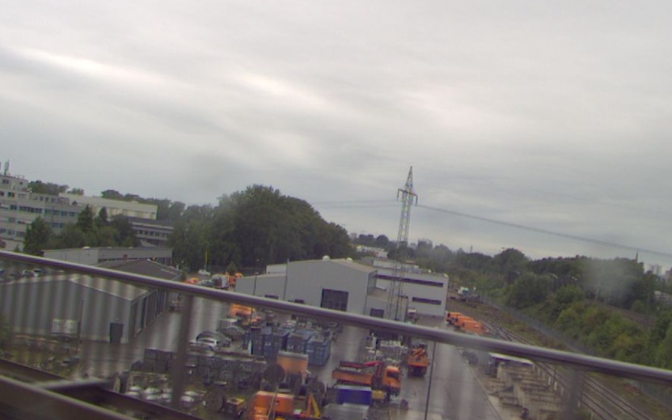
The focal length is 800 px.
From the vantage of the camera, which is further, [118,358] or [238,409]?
[238,409]

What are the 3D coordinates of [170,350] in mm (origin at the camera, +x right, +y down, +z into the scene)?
(-975, 805, 4763)

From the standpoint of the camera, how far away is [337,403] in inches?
2661

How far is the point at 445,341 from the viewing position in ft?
11.8

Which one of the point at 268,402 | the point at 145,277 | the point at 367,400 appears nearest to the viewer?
the point at 145,277

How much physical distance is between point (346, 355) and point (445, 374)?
55 cm

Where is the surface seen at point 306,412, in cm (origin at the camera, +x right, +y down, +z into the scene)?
(-226, 1575, 6375)

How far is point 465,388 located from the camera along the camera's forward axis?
357 cm

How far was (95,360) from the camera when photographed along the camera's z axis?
5.00 meters

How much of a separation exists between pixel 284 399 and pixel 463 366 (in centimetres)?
6170

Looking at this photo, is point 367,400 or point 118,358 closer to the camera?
point 118,358

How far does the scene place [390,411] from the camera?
74787 millimetres

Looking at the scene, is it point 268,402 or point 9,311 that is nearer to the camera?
point 9,311

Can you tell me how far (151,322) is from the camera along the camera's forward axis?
4.72 meters

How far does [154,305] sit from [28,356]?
1.31m

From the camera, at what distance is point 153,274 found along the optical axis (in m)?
4.68

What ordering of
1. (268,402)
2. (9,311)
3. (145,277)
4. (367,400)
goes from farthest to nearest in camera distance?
(367,400)
(268,402)
(9,311)
(145,277)

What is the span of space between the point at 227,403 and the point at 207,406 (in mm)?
1715

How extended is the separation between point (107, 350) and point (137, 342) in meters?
0.29

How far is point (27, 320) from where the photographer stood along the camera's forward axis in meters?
5.39

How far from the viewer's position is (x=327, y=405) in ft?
216

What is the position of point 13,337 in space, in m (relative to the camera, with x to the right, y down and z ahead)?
(-2.13, 0.82, 5.39)

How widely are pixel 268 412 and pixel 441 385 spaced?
195 ft
